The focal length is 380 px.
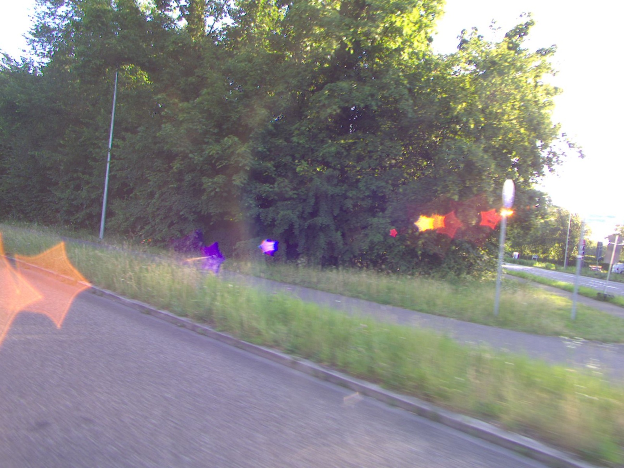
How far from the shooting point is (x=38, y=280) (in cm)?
851

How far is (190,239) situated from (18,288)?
29.2ft

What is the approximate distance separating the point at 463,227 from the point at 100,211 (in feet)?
57.4

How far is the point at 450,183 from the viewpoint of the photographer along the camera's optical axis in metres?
12.1

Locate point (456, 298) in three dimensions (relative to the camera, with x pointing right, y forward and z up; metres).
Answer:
(3.80, 9.87, -1.62)

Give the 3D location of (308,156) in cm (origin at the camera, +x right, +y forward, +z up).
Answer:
(-12, 1515, 290)

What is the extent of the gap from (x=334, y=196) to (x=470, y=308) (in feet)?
26.1

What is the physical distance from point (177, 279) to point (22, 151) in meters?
23.8

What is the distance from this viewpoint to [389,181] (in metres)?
14.8

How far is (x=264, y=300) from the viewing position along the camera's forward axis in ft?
22.6

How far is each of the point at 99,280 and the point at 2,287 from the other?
5.03 feet

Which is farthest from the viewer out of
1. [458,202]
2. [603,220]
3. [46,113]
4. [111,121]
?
[46,113]

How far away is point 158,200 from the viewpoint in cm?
1677

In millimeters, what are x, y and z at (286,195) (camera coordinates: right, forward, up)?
(-945, 14738, 1394)

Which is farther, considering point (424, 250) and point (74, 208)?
point (74, 208)

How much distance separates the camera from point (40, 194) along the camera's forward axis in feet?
79.7

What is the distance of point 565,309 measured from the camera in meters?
11.1

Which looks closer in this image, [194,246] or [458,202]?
[458,202]

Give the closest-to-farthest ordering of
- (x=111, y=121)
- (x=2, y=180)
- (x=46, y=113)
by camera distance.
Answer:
(x=111, y=121) → (x=46, y=113) → (x=2, y=180)

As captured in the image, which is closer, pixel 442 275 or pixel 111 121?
pixel 442 275

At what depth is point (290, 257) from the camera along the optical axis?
15.3m

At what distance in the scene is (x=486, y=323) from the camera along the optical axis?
7638mm

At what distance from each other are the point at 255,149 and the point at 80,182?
39.9ft
